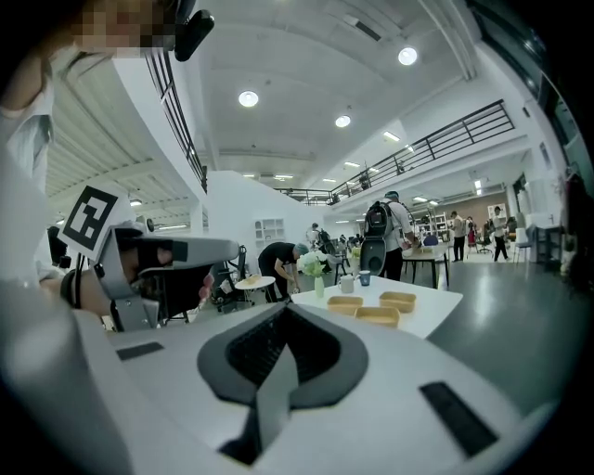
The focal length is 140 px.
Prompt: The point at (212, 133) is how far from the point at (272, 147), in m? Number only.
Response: 2.430

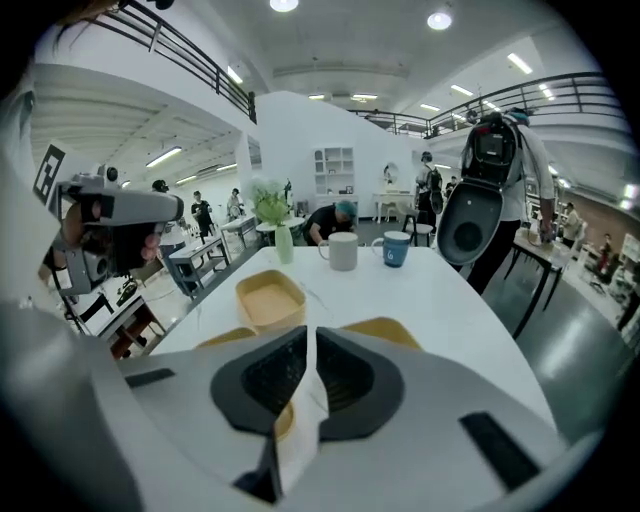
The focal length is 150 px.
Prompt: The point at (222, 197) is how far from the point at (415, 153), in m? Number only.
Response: 5.720

